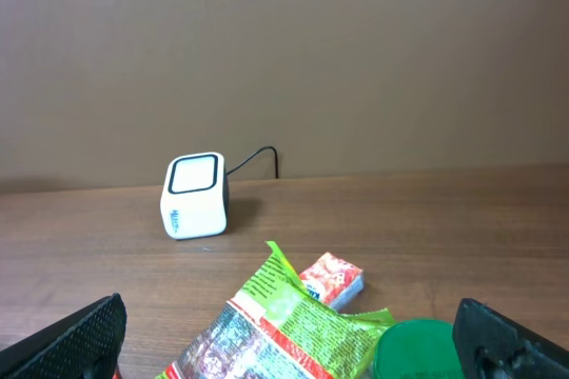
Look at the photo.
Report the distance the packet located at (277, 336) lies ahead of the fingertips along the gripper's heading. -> approx. 11.5 centimeters
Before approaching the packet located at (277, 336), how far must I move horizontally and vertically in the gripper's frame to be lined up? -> left by 1.0 centimeters; down by 13.6 centimeters
